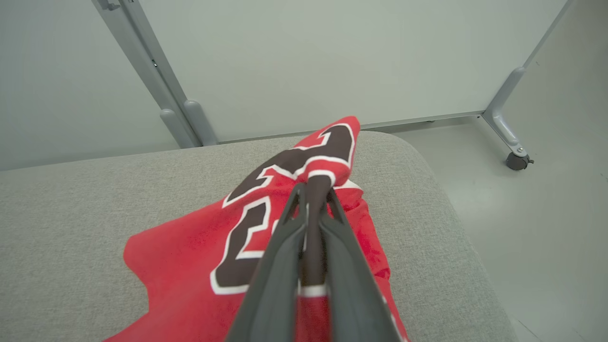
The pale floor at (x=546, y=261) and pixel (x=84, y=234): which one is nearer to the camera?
pixel (x=84, y=234)
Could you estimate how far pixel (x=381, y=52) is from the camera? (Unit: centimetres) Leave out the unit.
53.9
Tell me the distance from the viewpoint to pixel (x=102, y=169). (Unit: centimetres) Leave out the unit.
31.4
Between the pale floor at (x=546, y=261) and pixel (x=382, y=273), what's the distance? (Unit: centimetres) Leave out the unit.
59.1
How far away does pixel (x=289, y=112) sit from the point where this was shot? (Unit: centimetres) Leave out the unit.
64.9
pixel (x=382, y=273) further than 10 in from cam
nope
